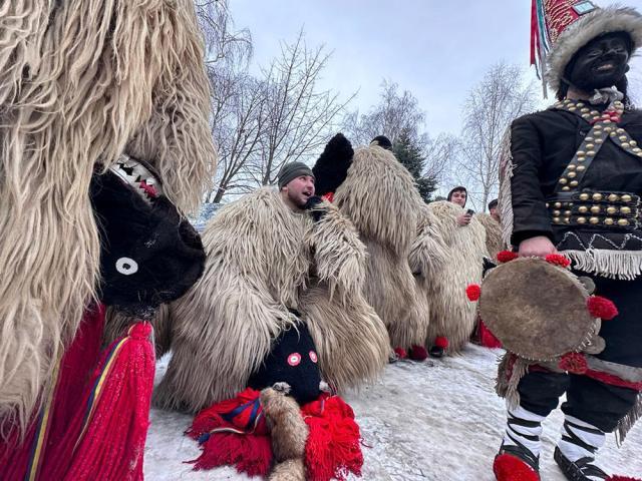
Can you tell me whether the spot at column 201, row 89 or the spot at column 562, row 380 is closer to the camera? spot at column 201, row 89
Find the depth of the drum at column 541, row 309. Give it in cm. 104.6
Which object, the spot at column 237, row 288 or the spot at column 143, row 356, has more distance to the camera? spot at column 237, row 288
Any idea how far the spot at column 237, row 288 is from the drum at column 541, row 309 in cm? 81.6
